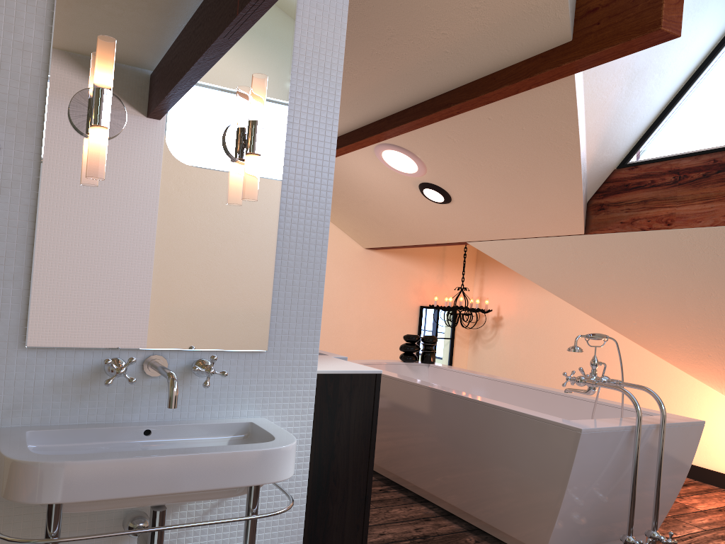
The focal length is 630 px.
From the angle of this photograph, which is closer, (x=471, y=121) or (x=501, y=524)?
(x=501, y=524)

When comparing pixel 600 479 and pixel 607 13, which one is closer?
pixel 607 13

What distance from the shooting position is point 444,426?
3209mm

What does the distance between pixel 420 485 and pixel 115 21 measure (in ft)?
8.86

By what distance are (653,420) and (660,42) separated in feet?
5.13

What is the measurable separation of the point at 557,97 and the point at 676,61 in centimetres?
78

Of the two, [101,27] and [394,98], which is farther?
[394,98]

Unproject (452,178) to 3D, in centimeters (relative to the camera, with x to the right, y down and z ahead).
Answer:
(55, -72, 385)

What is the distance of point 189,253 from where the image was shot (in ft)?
5.40

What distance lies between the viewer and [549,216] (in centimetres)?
366

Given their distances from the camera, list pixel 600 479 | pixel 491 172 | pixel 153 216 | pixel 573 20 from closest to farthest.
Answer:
pixel 153 216, pixel 573 20, pixel 600 479, pixel 491 172

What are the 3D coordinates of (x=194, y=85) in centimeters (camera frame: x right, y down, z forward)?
(-44, -56, 165)

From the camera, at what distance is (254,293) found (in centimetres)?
174

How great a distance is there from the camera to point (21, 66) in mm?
1472

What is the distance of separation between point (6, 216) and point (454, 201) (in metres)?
3.04

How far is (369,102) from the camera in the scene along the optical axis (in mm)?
3454

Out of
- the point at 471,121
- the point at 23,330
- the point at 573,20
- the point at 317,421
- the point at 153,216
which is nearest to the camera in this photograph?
the point at 23,330

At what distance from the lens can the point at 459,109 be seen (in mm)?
3021

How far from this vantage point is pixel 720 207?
2.95 metres

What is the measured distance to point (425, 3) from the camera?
2540 millimetres

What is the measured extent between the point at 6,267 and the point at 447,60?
81.5 inches

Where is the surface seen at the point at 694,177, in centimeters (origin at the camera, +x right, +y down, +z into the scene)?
(163, -59, 307)

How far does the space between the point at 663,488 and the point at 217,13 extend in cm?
266
